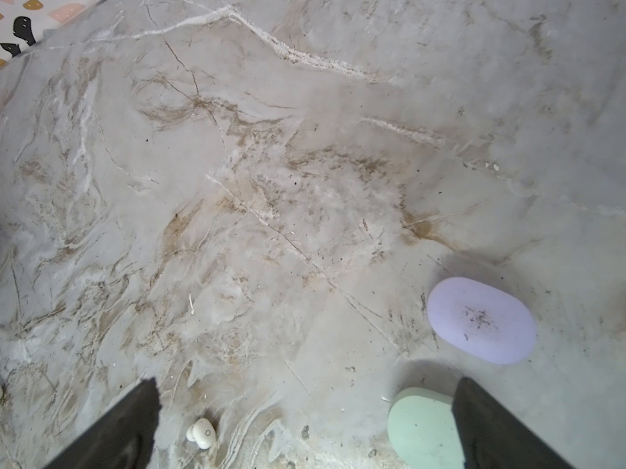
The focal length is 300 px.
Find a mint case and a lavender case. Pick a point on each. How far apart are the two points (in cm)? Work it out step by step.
Mint case: pixel (423, 433), depth ≈ 18.1 cm
Lavender case: pixel (482, 318), depth ≈ 17.8 cm
Difference in the image plane ≈ 7.3 cm
Depth difference = 18.1 - 17.8 = 0.3 cm
Distance = √(difference in the image plane² + depth difference²) = √(7.3² + 0.3²) = 7.3 cm
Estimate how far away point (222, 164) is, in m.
0.299
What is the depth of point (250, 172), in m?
0.285
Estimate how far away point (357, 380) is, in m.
0.224
